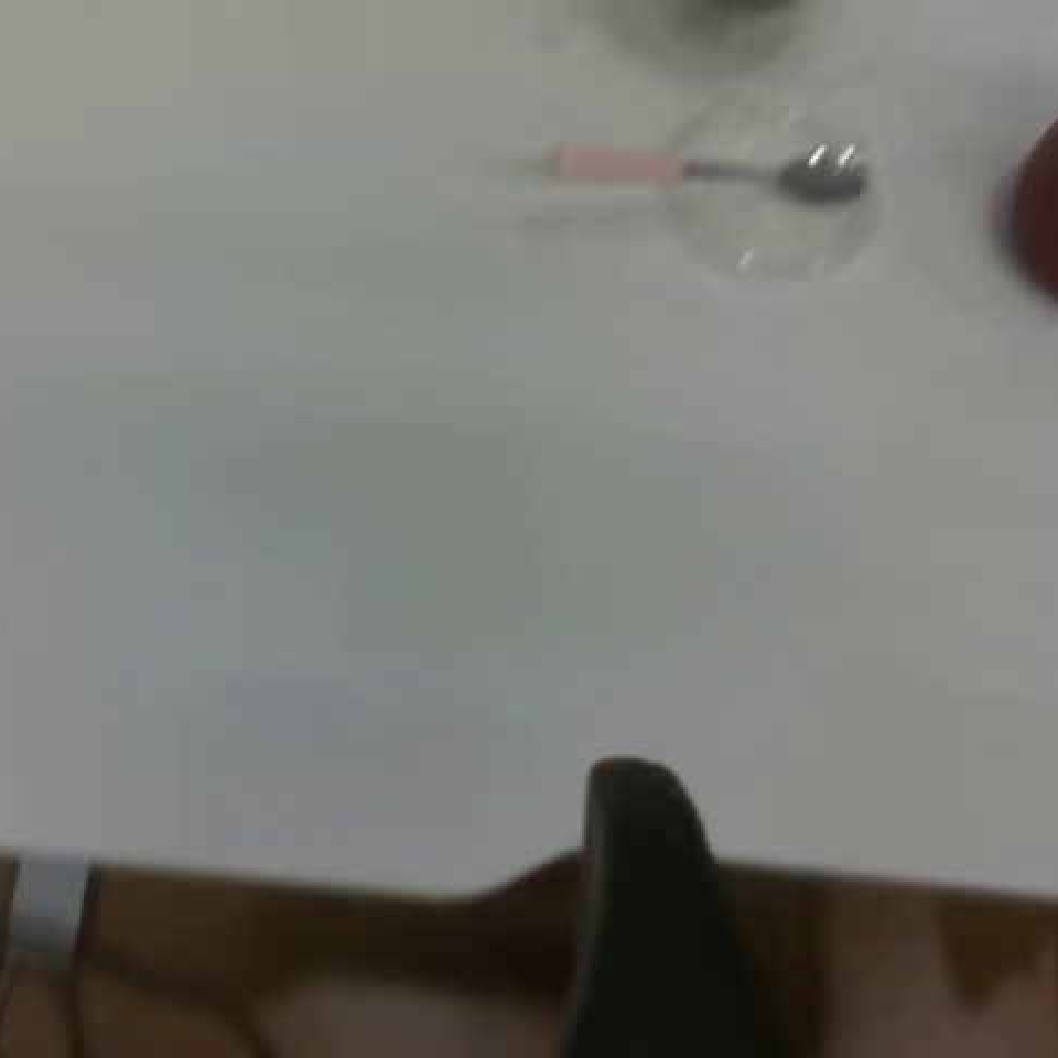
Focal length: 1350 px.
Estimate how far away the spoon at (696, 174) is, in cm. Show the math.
True size: about 13.1 cm
Edges: (554, 174), (867, 174)
Apparent size = 867 - 554 = 313 px
Distance from the camera = focal length * true size / apparent size = 1350 * 13.1 / 313 = 56.5 cm
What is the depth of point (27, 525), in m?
0.498
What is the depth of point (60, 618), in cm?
48.7
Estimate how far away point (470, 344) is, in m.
0.535
